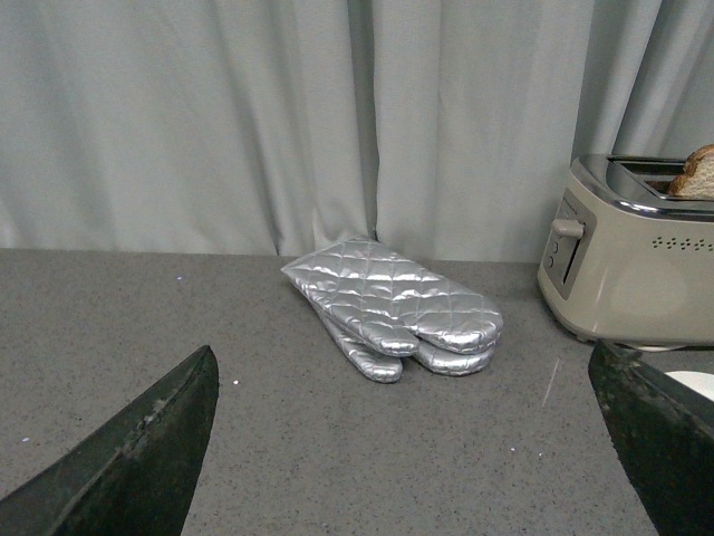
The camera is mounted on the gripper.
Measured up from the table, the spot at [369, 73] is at 10 inches.
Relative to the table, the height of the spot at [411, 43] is 12 inches.
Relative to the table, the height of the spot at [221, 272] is 0 inches.
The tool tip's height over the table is 11 inches.
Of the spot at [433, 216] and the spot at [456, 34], the spot at [456, 34] is higher.
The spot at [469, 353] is 1 inch above the table.
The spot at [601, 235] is 6 inches above the table.
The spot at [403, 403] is 0 inches above the table.
